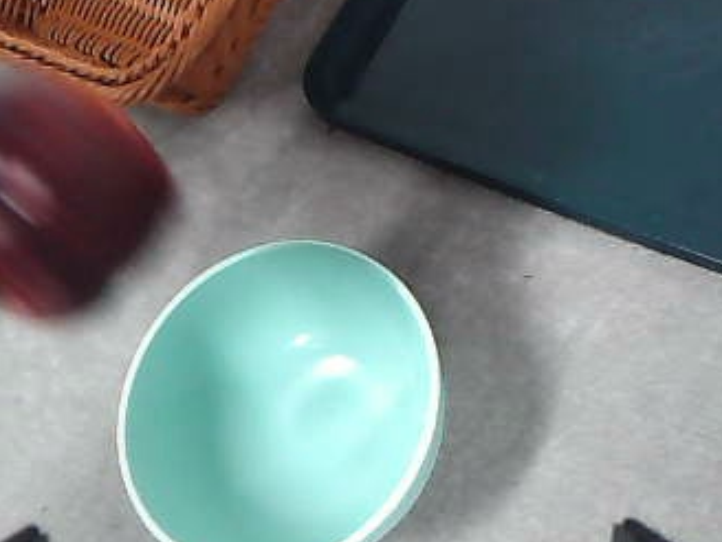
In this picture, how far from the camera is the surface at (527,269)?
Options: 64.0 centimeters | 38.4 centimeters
38.4 centimeters
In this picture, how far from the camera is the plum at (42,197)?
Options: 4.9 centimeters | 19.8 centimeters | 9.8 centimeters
19.8 centimeters
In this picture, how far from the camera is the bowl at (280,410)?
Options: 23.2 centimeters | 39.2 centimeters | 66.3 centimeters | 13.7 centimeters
39.2 centimeters
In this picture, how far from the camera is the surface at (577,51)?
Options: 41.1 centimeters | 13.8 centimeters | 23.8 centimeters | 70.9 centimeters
41.1 centimeters
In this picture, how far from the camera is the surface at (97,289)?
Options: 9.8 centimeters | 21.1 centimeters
21.1 centimeters
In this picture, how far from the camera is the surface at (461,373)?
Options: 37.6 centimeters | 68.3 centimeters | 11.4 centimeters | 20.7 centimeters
37.6 centimeters
